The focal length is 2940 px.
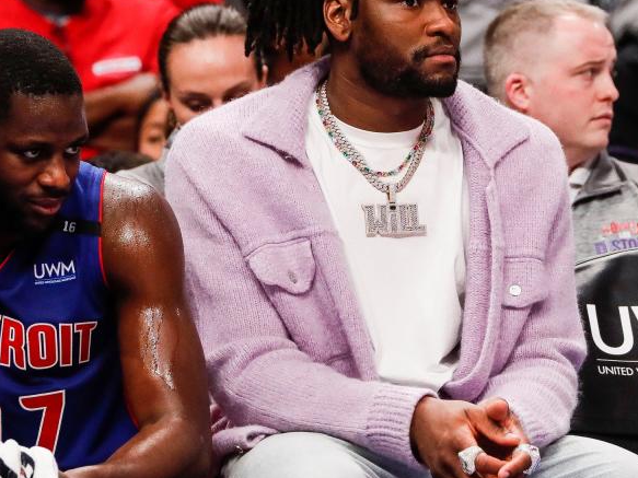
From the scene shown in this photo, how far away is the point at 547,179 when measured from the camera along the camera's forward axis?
595 centimetres

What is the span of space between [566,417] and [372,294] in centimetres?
47

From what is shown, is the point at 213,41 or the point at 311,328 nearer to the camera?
the point at 311,328

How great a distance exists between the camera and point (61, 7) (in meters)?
9.79

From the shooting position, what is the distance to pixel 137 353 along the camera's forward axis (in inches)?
204

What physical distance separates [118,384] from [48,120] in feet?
1.94

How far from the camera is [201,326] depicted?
5.73m

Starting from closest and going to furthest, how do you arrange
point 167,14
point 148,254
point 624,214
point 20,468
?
point 20,468 < point 148,254 < point 624,214 < point 167,14

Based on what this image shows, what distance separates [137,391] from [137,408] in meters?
0.03

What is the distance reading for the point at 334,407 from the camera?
534cm

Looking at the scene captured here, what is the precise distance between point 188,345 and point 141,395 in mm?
148

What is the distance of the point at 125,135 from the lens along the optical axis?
9325mm

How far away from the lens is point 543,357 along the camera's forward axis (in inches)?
224

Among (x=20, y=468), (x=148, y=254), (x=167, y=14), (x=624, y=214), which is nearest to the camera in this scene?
(x=20, y=468)

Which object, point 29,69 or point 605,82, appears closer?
point 29,69

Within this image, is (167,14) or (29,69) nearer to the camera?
(29,69)

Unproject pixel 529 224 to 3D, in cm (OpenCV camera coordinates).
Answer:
(41, -3, 582)

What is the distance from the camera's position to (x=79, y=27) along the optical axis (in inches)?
384

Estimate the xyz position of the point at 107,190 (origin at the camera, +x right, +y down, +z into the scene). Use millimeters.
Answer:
(-391, -89, 5448)

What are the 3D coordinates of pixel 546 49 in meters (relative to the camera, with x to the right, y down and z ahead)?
(0.62, -0.51, 7.97)

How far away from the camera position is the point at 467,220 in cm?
590

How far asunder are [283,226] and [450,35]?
524mm

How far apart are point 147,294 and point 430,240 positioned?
0.81 meters
